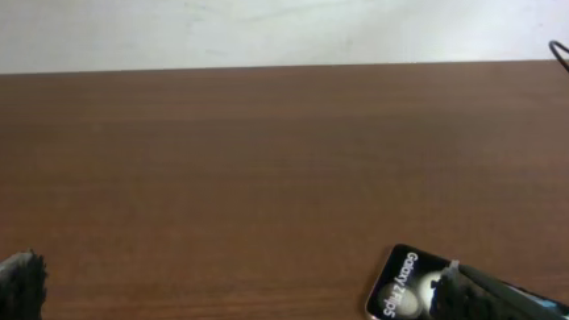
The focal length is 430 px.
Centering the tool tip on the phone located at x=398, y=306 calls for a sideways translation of 9.6 cm to the right.
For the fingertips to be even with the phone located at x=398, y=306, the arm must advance 12.3 cm.
